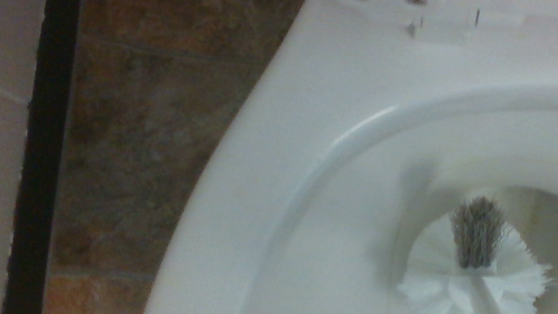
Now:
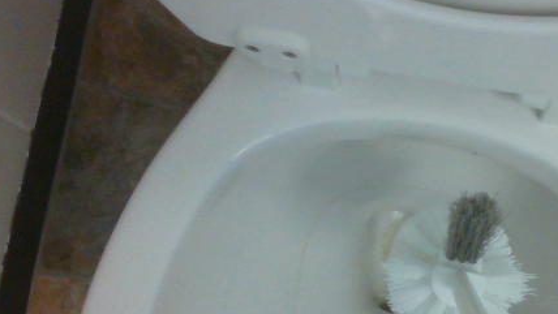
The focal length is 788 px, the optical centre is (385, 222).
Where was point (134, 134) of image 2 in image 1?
[153, 98]
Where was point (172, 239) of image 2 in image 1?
[241, 277]
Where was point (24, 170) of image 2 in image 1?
[22, 152]
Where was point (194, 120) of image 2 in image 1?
[262, 102]
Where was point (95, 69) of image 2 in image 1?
[99, 19]
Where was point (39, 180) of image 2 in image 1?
[43, 162]
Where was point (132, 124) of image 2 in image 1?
[149, 85]
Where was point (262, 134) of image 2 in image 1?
[362, 118]
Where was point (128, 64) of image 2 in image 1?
[138, 11]
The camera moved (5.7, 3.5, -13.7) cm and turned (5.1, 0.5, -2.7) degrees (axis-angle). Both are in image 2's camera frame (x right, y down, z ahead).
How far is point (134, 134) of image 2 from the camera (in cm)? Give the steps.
Match in image 1: (153, 98)
Lens distortion: small
Without the rotation = (153, 98) rotated by (-5.1, -0.5, 2.7) degrees = (152, 158)
Parallax in y = 158 − 134 = 24 px
Pixels from centre = 158 − 222 = -64 px
Depth = (focal length × move down − pixels from centre × move ahead) ÷ parallax = (788 × 3.5 − (-64) × (-13.7)) ÷ 24 = (2758 − 876.8) ÷ 24 = 1881.2 ÷ 24 = 78.4 cm
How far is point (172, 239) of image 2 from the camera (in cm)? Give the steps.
Match in image 1: (241, 277)
Lens distortion: small
Without the rotation = (241, 277) rotated by (-5.1, -0.5, 2.7) degrees = (228, 341)
Parallax in y = 341 − 239 = 102 px
Pixels from centre = 341 − 222 = 119 px
Depth = (focal length × move down − pixels from centre × move ahead) ÷ parallax = (788 × 3.5 − 119 × (-13.7)) ÷ 102 = (2758 − (-1630.3)) ÷ 102 = 4388.3 ÷ 102 = 43.0 cm
